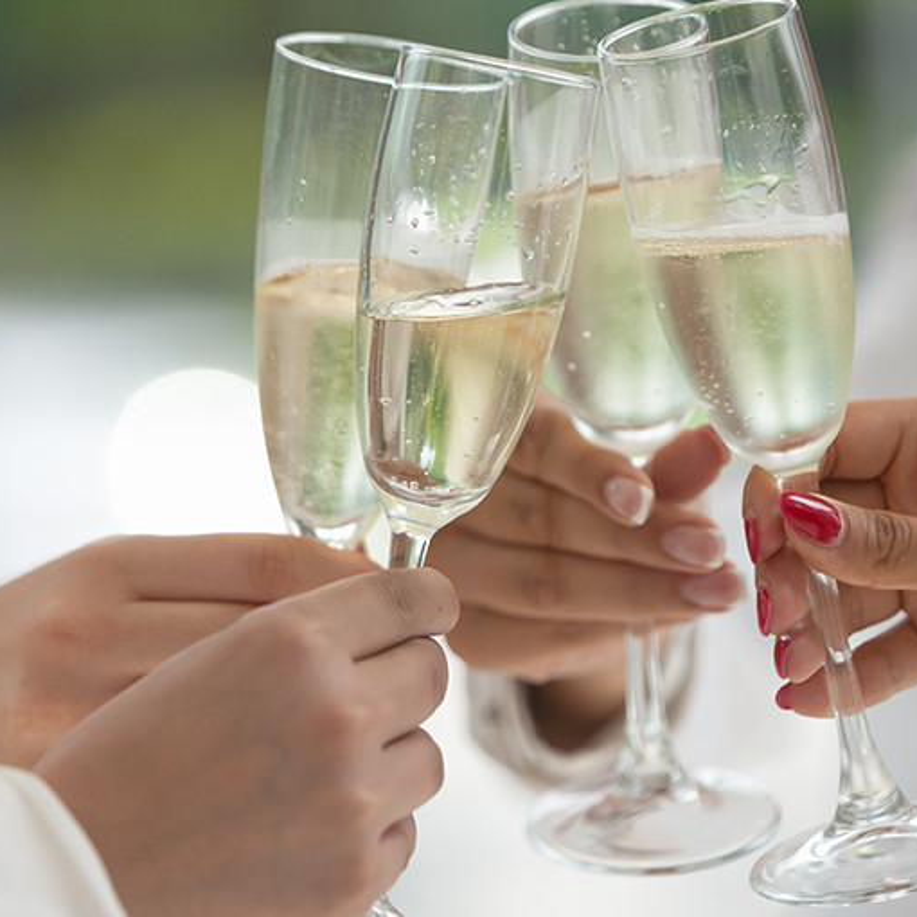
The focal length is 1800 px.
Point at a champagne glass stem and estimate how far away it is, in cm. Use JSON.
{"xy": [845, 698], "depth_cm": 50.1}
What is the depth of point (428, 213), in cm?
44.9
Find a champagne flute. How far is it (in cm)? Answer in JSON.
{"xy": [315, 274], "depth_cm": 52.3}
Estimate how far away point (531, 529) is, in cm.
64.8
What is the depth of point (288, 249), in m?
0.525
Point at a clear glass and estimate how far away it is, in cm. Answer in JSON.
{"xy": [464, 275], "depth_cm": 45.5}
